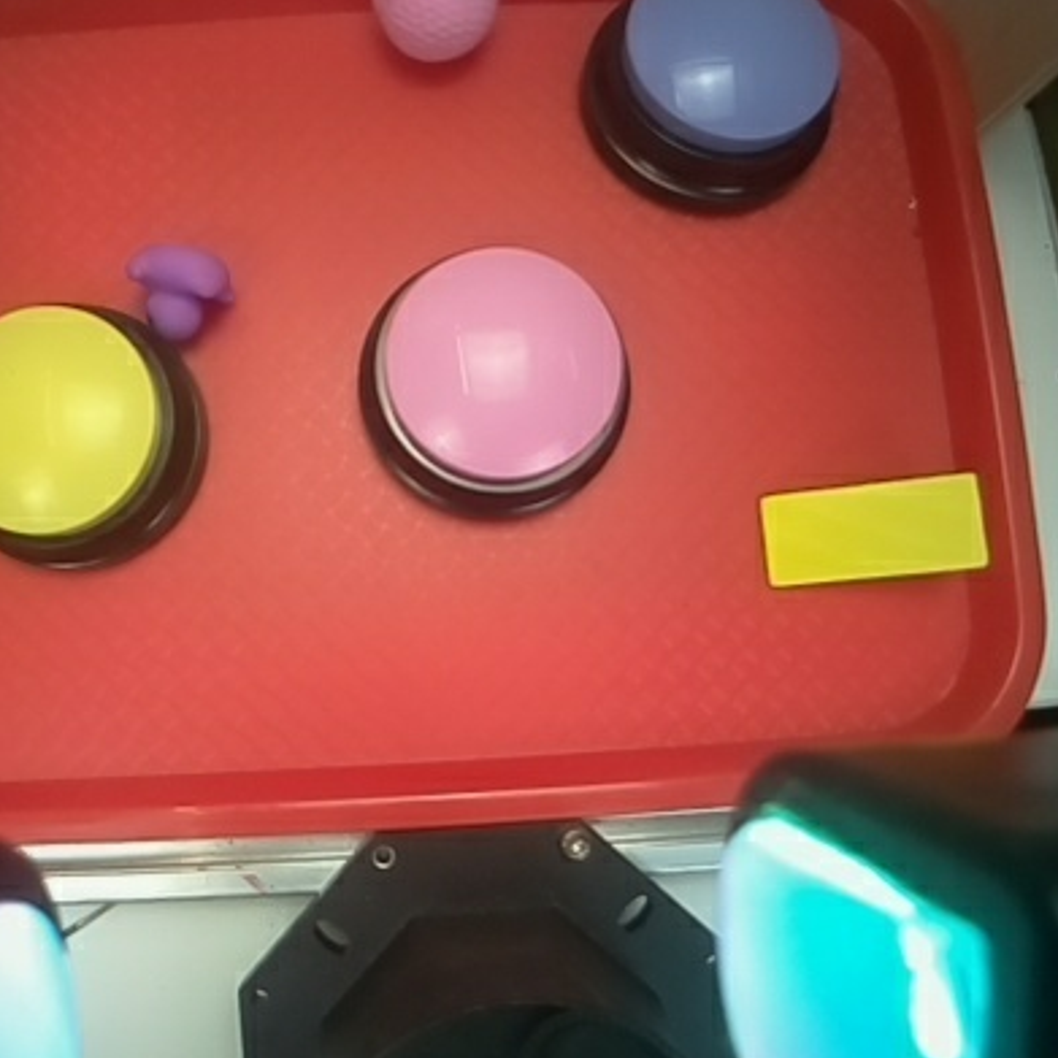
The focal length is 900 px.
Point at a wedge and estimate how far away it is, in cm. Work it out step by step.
Location: (878, 529)
Endpoints: (765, 542), (983, 520)
Size in pixels = sqrt((983 - 765)^2 + (542 - 520)^2) = 219 px
Physical size ≈ 6.7 cm
Depth = focal length * physical size / size in pixels = 900 * 6.7 / 219 = 27.5 cm
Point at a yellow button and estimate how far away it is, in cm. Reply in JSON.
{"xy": [52, 428], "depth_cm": 26.2}
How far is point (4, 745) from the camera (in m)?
0.29
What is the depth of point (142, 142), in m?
0.31
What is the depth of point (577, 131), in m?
0.31
